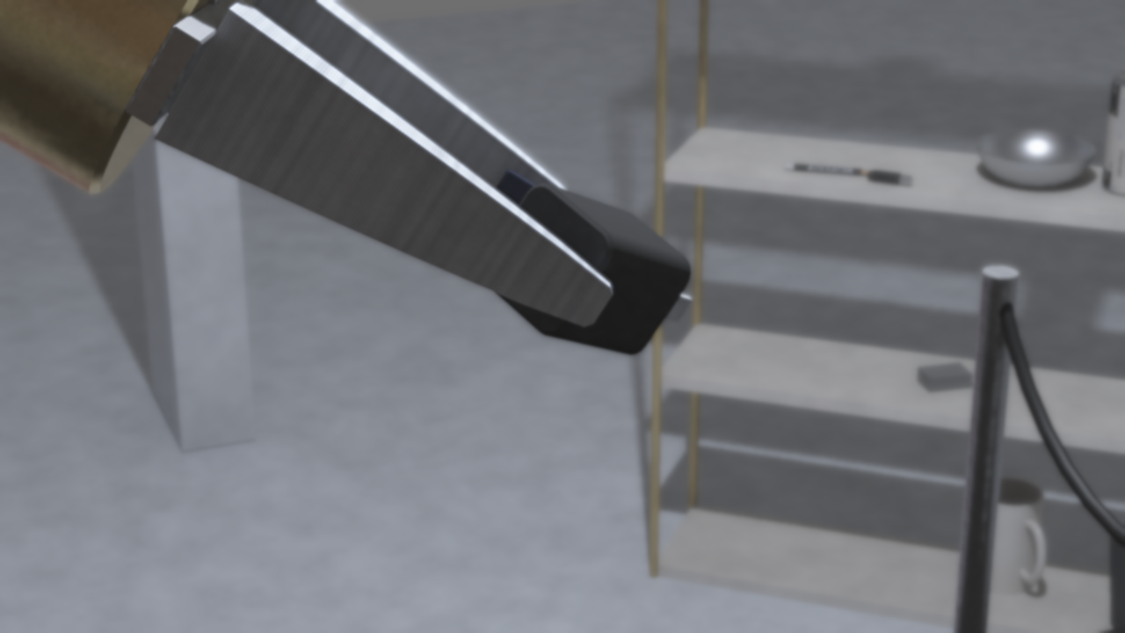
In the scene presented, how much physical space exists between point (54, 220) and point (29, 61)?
3263mm

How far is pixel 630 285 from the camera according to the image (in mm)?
413

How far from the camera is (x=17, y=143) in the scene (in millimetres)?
399

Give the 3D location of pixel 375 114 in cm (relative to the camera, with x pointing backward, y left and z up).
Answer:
(-38.1, 3.6, 3.9)

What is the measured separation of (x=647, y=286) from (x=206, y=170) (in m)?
2.179

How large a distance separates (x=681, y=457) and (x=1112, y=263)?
1.047 metres

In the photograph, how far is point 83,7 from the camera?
372 mm

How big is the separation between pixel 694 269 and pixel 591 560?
1.220 feet

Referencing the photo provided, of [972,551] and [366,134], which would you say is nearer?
[366,134]

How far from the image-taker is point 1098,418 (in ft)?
7.036

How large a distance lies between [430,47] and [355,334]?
1.724 metres

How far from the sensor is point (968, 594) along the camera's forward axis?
808 millimetres

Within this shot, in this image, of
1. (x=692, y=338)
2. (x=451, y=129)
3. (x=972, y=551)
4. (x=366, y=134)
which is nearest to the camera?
(x=366, y=134)

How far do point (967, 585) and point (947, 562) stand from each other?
5.202 feet

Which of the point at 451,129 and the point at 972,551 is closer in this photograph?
the point at 451,129

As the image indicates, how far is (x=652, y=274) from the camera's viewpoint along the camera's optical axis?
41.7 centimetres

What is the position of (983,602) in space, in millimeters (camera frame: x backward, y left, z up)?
(-810, -172, -117)

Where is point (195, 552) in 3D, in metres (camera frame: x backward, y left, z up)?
(-2.416, 0.447, -0.287)

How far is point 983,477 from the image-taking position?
2.583 feet

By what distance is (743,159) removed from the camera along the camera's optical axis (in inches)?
86.24

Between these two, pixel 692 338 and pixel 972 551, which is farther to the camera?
pixel 692 338

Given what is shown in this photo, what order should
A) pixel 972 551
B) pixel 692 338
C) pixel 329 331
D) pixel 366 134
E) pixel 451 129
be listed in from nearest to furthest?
pixel 366 134, pixel 451 129, pixel 972 551, pixel 692 338, pixel 329 331

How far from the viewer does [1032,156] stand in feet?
7.067
